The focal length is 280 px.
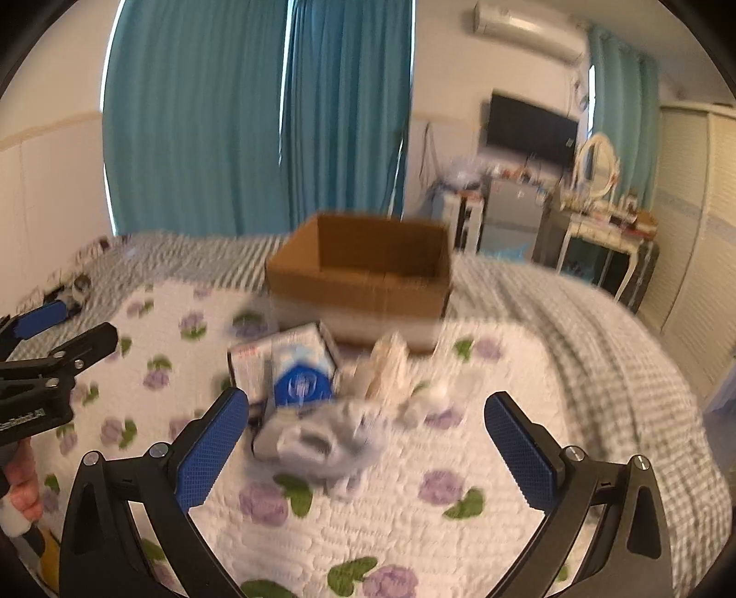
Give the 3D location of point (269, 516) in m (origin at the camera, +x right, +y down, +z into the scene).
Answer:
(-0.083, 0.176, 0.180)

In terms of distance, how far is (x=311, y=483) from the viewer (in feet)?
0.70

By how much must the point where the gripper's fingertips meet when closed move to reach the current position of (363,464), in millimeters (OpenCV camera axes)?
(-4, 77, 52)

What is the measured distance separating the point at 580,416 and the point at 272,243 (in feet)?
2.07

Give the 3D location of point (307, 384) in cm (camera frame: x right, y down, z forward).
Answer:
(-5.1, 6.5, 23.1)

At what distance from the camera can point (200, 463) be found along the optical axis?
0.207 feet

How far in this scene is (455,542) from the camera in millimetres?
169

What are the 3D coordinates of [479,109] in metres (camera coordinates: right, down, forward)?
(0.768, -1.365, 1.490)

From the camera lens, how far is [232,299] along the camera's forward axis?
430 mm

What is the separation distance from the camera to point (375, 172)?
1.93 metres

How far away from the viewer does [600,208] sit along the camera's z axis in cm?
142.1

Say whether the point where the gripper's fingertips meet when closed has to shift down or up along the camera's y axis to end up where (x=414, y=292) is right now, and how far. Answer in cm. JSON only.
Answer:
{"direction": "up", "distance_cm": 5.2}

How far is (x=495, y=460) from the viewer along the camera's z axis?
23.7cm

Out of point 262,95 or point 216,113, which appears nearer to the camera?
point 216,113

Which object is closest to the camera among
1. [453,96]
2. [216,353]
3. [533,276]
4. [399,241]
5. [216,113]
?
[216,353]

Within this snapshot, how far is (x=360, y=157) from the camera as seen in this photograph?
185.7 cm

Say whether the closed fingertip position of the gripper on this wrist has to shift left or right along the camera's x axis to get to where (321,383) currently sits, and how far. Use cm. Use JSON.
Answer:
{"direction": "left", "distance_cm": 4.0}

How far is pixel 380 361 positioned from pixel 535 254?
2.00 meters

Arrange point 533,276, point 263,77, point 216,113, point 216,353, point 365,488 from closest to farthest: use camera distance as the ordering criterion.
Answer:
point 365,488
point 216,353
point 533,276
point 216,113
point 263,77

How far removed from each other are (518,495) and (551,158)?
7.025ft

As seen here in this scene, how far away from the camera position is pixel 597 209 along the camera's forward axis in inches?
55.77

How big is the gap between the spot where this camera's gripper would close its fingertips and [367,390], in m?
0.14

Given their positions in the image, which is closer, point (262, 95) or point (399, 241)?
point (399, 241)

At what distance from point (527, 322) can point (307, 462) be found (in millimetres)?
380

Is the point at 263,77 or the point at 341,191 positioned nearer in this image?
the point at 263,77

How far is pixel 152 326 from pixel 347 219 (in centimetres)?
37.4

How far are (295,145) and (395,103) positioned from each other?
2.614 ft
